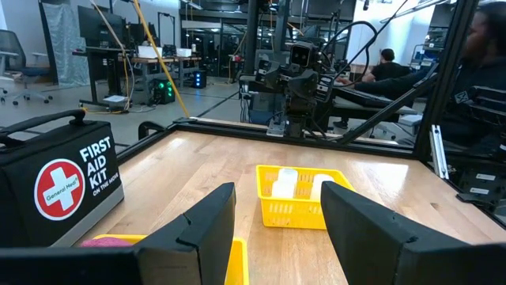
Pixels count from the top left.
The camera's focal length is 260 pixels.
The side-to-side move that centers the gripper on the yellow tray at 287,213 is 4 cm to the right.
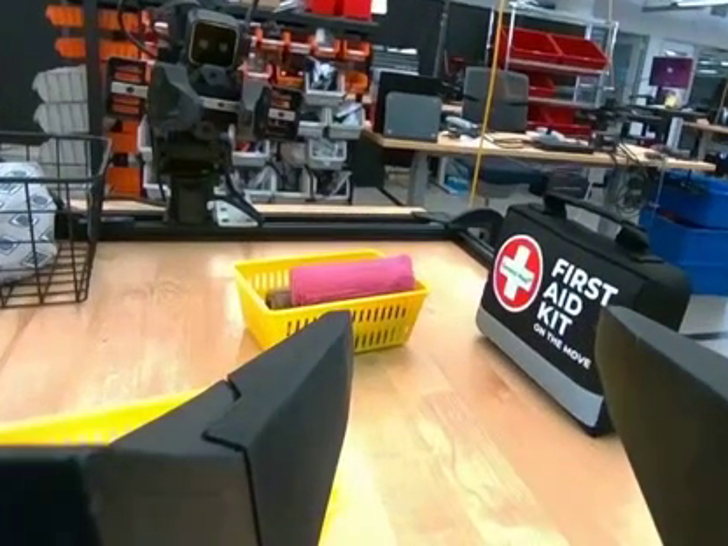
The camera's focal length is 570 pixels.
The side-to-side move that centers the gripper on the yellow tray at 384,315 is 4 cm to the left.
